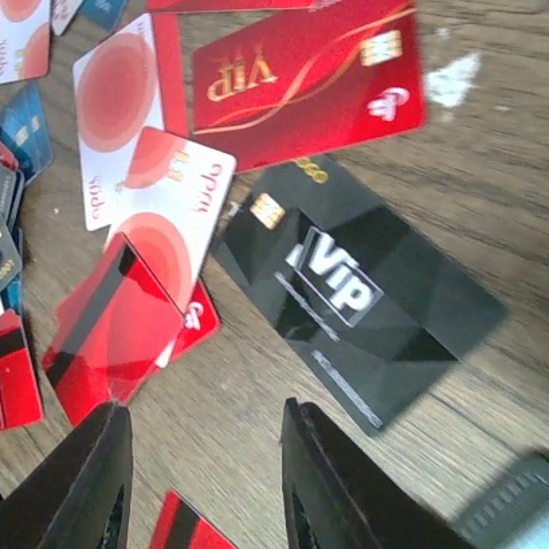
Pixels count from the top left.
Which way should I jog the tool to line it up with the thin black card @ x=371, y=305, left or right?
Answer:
Right!
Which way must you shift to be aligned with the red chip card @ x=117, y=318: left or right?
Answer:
Easy: left.
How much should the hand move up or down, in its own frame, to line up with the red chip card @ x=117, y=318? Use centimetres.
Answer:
Go 5.2 centimetres down.
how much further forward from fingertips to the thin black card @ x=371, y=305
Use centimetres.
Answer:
Roughly 6.1 centimetres.
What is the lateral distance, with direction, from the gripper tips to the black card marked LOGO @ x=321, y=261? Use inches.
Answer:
Should be 1.4 inches to the right.
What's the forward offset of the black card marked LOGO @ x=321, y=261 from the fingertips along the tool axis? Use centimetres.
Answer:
Roughly 7.6 centimetres ahead of the tips.
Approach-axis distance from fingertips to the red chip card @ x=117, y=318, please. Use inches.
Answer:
Still 4.6 inches.
